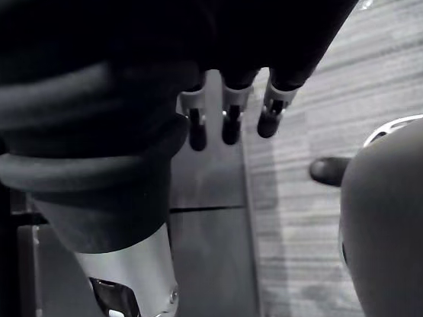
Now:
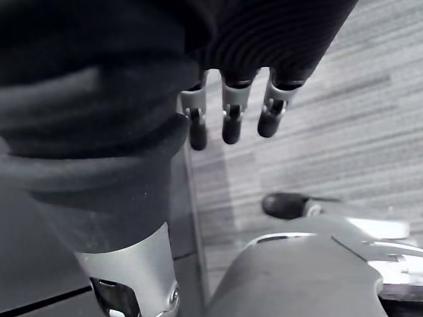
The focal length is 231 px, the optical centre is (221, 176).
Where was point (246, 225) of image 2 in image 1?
[290, 190]
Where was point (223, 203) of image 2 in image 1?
[267, 167]
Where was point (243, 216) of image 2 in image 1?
[287, 181]
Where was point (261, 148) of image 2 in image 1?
[313, 108]
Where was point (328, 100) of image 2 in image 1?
[397, 52]
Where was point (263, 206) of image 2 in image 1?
[310, 171]
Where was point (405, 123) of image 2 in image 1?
out of view
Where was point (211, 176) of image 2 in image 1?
[254, 139]
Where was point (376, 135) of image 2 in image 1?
out of view
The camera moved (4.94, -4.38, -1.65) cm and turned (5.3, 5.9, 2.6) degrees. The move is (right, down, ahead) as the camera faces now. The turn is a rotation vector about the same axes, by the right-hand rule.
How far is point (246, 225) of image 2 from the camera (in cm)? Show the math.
Same point in image 1: (290, 190)
Lens distortion: small
Corrected for the turn = (290, 190) rotated by (-5.3, -5.9, -2.6) degrees = (266, 208)
Parallax in x = 266 - 246 = 20 px
Pixels from centre = 266 - 221 = 45 px
Depth = (focal length * move right - pixels from centre * move ahead) / parallax = (231 * 4.94 - 45 * (-1.65)) / 20 = (1141.14 - (-74.25)) / 20 = 1215.39 / 20 = 60.8 cm
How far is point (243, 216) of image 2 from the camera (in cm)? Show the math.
Same point in image 1: (287, 181)
Lens distortion: small
Corrected for the turn = (287, 181) rotated by (-5.3, -5.9, -2.6) degrees = (263, 200)
Parallax in x = 263 - 243 = 20 px
Pixels from centre = 263 - 221 = 42 px
Depth = (focal length * move right - pixels from centre * move ahead) / parallax = (231 * 4.94 - 42 * (-1.65)) / 20 = (1141.14 - (-69.3)) / 20 = 1210.44 / 20 = 60.5 cm
